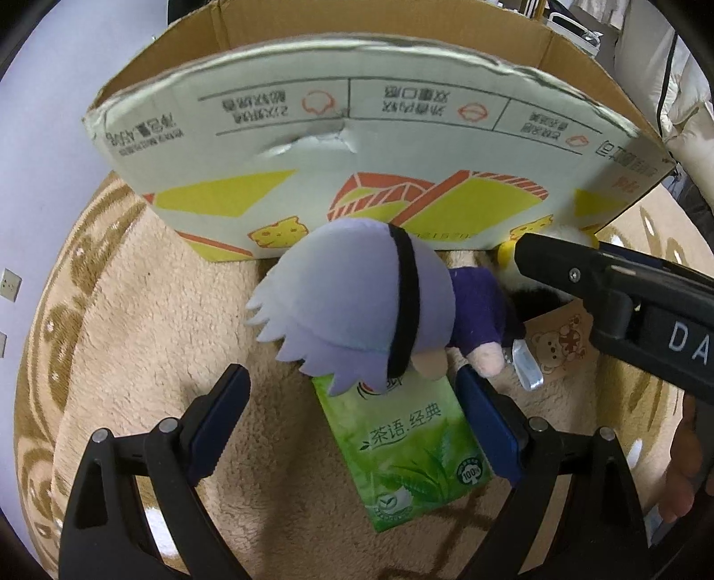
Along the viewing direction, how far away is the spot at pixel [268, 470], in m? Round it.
~0.11 meters
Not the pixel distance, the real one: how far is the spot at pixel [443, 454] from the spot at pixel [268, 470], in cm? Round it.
~8 centimeters
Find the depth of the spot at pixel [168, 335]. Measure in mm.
~127 millimeters
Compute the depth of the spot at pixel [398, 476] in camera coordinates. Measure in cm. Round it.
~9 centimeters
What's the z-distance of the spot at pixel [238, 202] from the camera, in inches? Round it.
~4 inches
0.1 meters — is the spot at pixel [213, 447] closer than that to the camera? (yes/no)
yes
